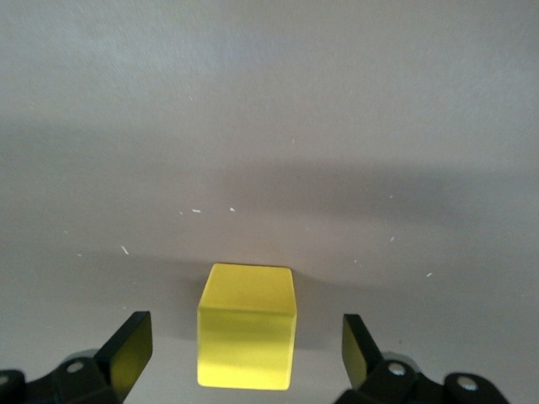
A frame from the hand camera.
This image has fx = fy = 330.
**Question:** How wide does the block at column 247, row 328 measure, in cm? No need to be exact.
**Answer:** 5 cm

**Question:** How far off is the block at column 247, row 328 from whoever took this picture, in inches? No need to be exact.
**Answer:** 6 in

